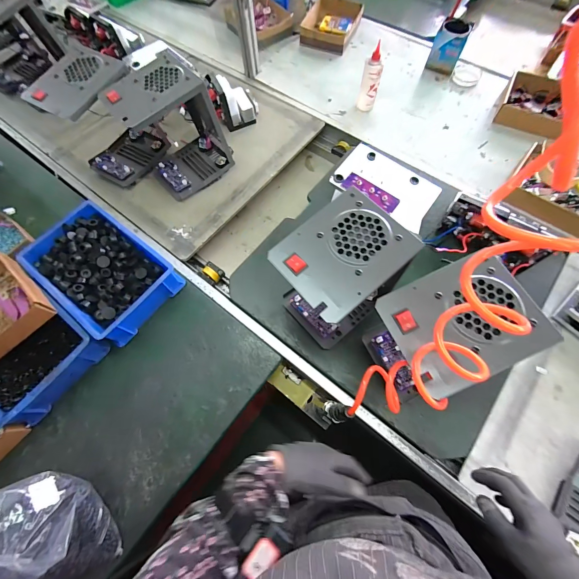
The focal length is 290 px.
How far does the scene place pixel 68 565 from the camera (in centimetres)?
44.8

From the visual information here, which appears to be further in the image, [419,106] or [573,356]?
[419,106]

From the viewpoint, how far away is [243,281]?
67.4 centimetres

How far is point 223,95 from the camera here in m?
0.809

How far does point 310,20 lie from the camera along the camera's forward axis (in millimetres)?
1083

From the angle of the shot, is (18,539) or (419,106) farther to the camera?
(419,106)

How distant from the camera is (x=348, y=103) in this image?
3.092 feet

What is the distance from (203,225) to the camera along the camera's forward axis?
0.770 meters

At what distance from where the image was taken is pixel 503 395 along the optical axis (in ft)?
1.924

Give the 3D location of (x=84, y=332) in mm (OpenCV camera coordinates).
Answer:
(-396, 83, 565)

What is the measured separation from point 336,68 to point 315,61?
8.6cm

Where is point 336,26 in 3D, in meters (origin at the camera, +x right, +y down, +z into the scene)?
(0.175, -0.980, 1.090)

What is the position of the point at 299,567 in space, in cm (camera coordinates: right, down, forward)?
(0.8, 22.6, 23.8)

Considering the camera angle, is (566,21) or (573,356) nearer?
(573,356)

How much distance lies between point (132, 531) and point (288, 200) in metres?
0.836

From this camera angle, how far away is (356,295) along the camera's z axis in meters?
0.411

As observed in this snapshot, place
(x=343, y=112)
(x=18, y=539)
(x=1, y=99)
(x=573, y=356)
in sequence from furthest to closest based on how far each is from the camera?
(x=1, y=99) > (x=343, y=112) > (x=573, y=356) > (x=18, y=539)

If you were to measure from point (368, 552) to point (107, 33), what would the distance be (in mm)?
1530

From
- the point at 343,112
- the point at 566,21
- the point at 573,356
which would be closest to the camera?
the point at 573,356

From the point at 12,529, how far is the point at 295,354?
0.500 metres

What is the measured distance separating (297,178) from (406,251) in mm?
591

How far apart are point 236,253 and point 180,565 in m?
0.635

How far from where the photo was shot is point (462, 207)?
2.103 feet
